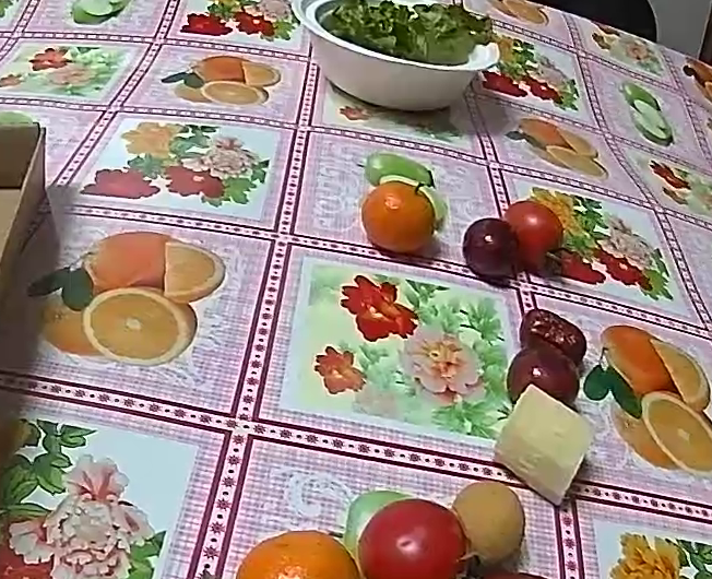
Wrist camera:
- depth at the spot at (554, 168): 44.6cm
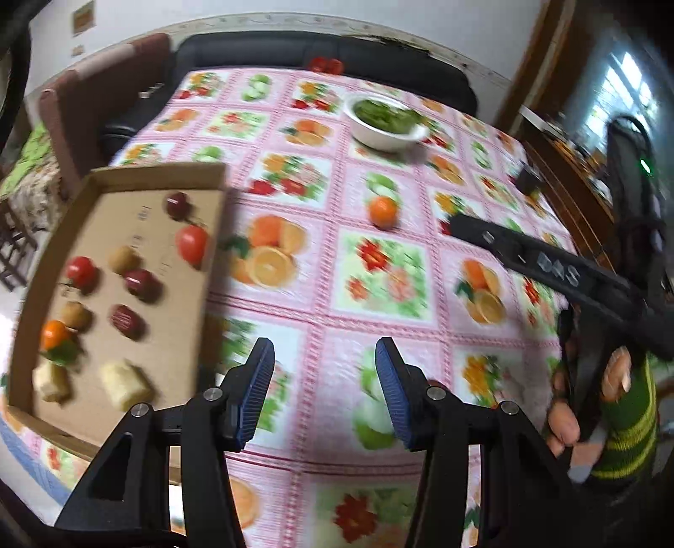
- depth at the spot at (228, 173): 29.9cm
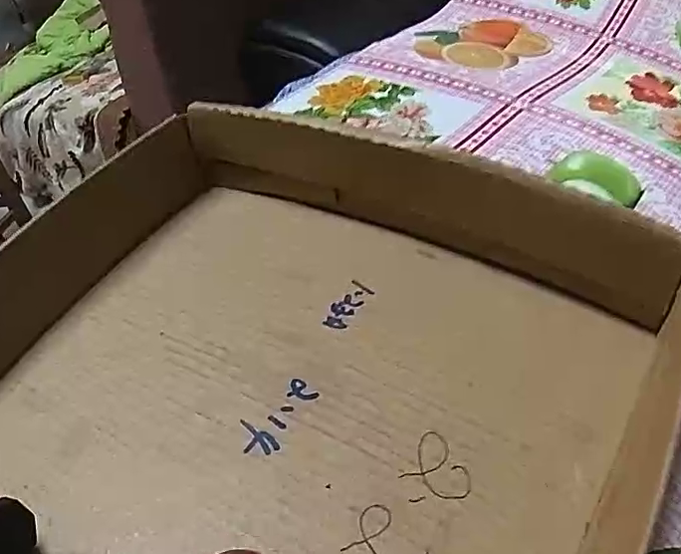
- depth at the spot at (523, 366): 17.5cm
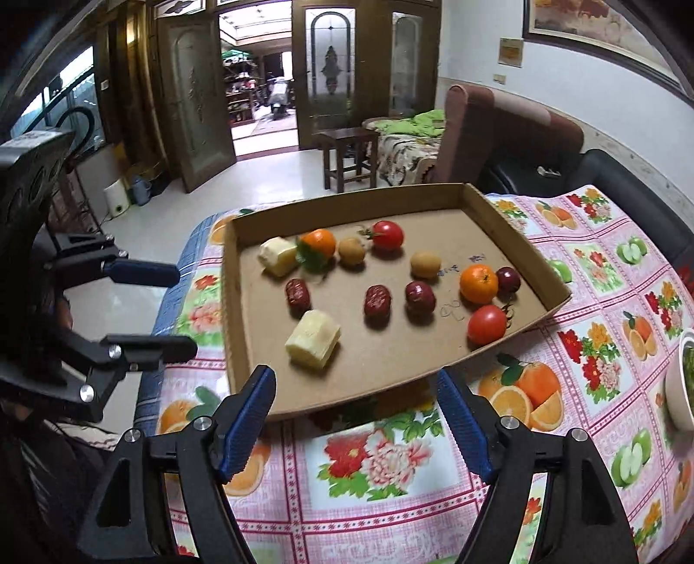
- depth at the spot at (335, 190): 194.5cm
